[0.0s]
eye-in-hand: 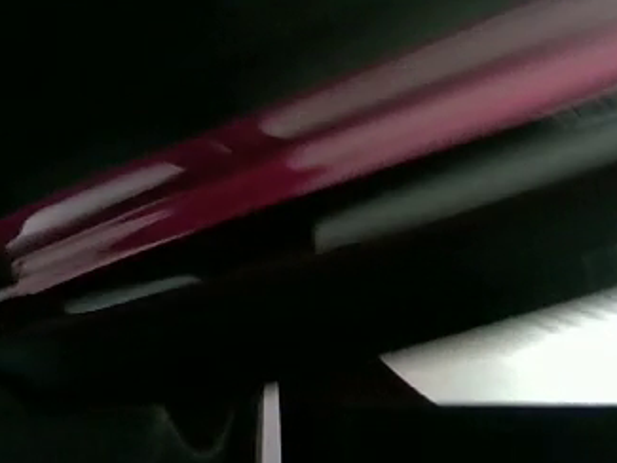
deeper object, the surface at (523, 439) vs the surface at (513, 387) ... surface at (513, 387)
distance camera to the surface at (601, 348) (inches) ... 8
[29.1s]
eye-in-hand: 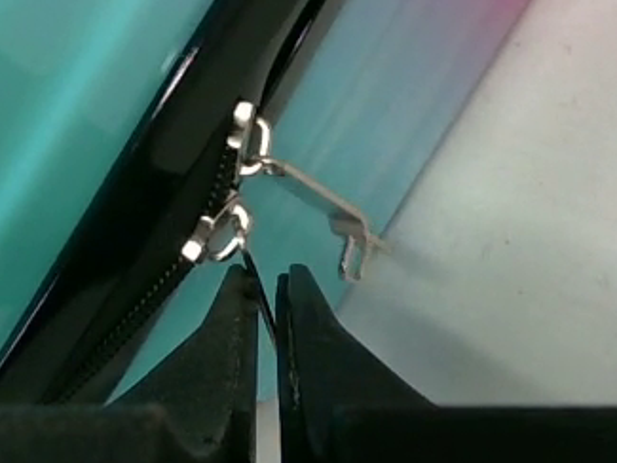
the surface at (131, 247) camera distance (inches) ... 5
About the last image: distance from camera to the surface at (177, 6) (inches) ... 5
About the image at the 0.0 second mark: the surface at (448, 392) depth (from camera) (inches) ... 8
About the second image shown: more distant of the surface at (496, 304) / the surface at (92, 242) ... surface at (496, 304)
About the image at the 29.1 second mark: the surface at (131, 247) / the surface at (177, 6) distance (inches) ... 2
